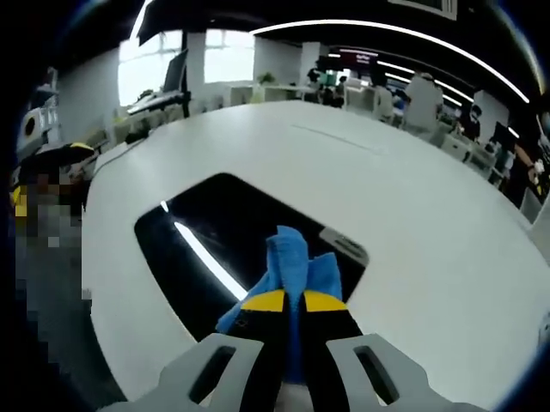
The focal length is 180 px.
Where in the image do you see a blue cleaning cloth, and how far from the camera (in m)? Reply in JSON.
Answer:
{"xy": [290, 260], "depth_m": 0.117}

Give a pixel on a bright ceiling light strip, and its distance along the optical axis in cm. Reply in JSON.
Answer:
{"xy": [206, 262], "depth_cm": 14.3}

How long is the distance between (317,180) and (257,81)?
5.966m

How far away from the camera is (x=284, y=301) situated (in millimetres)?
86

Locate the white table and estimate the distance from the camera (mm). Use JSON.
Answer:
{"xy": [430, 223], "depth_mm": 209}

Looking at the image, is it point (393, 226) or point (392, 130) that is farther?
point (392, 130)

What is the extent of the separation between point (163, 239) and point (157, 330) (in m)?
0.094

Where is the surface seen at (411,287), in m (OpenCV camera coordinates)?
(0.122, 0.076, 0.134)

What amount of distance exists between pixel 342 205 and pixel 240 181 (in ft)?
0.454

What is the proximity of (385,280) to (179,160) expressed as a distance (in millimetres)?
372

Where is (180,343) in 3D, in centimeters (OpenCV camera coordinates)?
(-7.6, 9.7, 8.9)

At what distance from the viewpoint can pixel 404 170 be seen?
0.341 m

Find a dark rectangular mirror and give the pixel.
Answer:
[215, 245]

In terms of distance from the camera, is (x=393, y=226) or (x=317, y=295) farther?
(x=393, y=226)

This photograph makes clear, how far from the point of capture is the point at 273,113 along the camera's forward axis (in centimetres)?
63.8

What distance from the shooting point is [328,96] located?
12.379 ft

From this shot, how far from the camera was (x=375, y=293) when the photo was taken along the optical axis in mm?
133

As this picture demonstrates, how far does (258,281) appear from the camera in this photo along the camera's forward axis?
0.440 feet

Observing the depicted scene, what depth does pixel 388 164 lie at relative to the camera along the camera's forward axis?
35.3 cm

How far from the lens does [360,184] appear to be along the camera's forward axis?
269mm

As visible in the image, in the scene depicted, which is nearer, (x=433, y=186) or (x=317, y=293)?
(x=317, y=293)
